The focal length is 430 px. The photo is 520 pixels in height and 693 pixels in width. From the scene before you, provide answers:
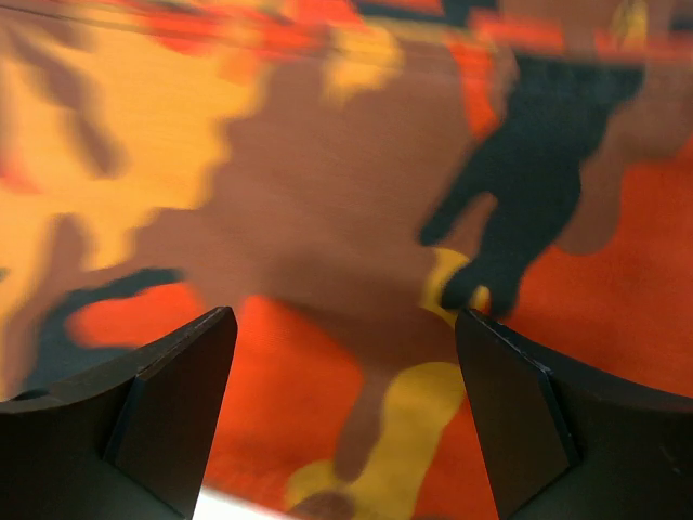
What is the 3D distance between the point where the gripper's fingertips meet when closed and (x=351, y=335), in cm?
1.2

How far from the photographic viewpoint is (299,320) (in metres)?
0.162

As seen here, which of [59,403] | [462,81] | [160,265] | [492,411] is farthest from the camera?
[160,265]

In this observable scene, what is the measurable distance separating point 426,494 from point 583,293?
0.089 metres

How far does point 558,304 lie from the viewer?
13.6cm

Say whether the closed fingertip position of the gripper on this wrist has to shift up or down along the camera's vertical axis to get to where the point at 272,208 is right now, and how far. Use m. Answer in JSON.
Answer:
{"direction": "up", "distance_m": 0.039}

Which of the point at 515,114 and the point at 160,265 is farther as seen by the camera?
the point at 160,265

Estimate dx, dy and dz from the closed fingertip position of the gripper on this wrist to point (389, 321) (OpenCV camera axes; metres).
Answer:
(0.017, 0.002, 0.004)

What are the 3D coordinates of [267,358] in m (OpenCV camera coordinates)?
(-0.029, 0.039, 0.167)

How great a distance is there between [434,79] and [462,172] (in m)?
0.031

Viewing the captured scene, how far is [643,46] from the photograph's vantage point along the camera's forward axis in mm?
123

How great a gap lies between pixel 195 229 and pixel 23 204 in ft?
0.282

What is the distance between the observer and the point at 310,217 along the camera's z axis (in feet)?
0.514

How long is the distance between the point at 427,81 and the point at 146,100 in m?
0.107

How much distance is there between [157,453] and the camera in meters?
0.090

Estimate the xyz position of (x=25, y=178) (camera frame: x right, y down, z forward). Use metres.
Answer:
(-0.139, -0.035, 0.184)

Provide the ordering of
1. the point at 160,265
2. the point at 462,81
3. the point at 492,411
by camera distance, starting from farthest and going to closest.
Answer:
the point at 160,265 → the point at 462,81 → the point at 492,411

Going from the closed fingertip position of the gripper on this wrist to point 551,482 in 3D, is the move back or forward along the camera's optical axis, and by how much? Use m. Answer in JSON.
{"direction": "back", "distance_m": 0.071}

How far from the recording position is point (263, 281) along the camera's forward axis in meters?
0.163

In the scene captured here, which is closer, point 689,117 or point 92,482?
point 92,482

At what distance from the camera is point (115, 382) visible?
8.1 cm

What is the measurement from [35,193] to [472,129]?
0.184m

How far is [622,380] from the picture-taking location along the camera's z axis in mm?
82

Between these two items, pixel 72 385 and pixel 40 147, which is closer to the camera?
pixel 72 385

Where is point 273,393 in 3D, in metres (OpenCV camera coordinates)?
(-0.027, 0.053, 0.168)

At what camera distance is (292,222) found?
158 mm

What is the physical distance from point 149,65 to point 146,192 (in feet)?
0.158
